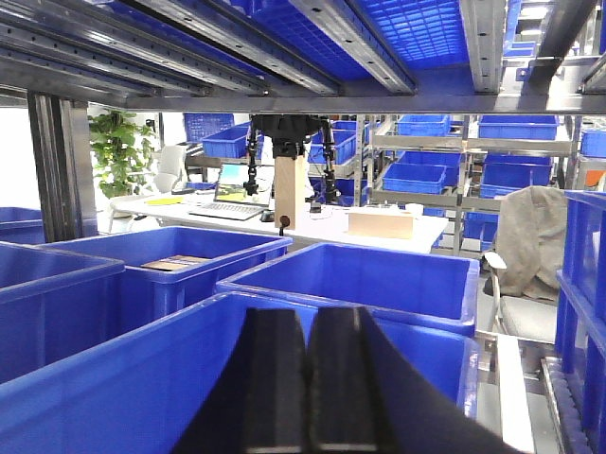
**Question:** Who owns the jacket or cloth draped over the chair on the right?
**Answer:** The photo can't show that.

**Question:** Given the point at (358, 389) and the point at (163, 339), return the one farther from the camera.
**Answer:** the point at (163, 339)

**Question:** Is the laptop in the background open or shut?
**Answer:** The laptop is open.

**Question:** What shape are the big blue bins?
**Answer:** They are rectangular, like open-topped boxes.

**Question:** What is the distance between the camera and the dark blue tub at (123, 397)? (in inches)
**Answer:** 15.8 in

